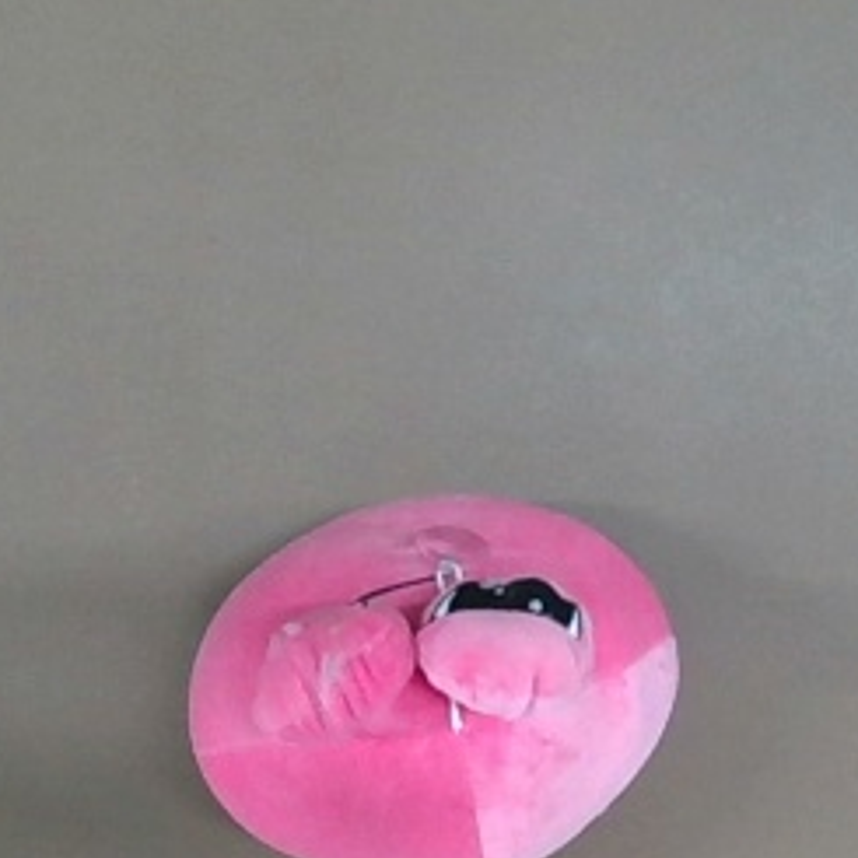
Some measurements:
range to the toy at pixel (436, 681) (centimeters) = 43
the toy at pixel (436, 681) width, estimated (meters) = 0.17
